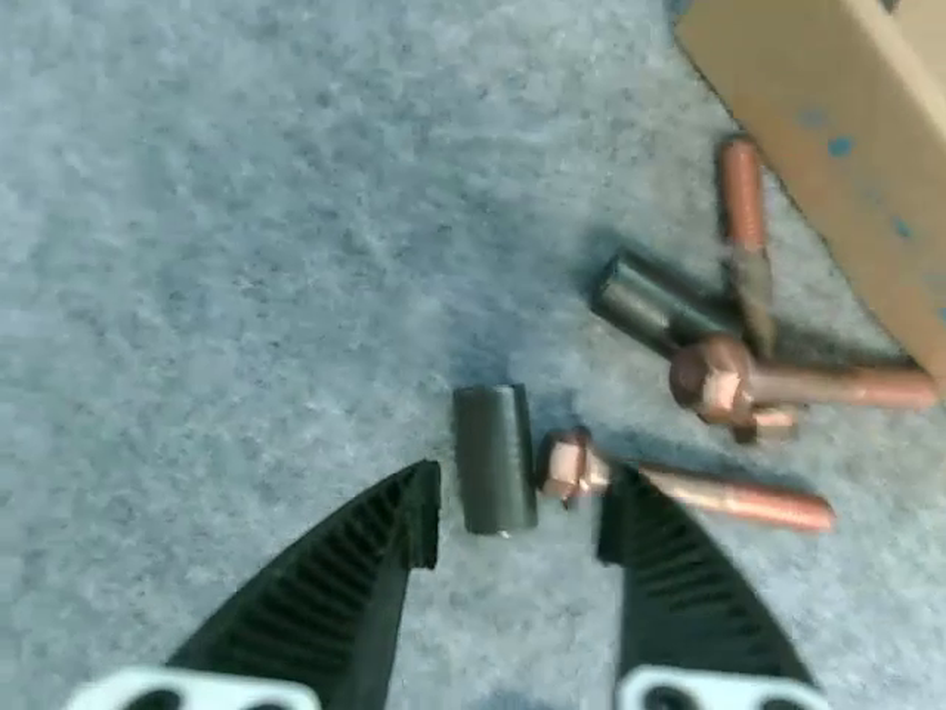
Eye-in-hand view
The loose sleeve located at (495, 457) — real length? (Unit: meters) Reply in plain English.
The span of the loose sleeve located at (495, 457) along its longest direction is 0.034 meters.

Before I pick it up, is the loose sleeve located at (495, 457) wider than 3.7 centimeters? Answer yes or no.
no

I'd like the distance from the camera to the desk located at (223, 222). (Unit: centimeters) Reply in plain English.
The camera is separated from the desk located at (223, 222) by 16.3 centimeters.

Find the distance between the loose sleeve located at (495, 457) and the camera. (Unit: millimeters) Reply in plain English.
The z-distance from the camera to the loose sleeve located at (495, 457) is 154 millimeters.

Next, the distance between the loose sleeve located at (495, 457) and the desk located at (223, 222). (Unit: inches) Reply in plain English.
The real-world distance between the loose sleeve located at (495, 457) and the desk located at (223, 222) is approximately 3.4 inches.

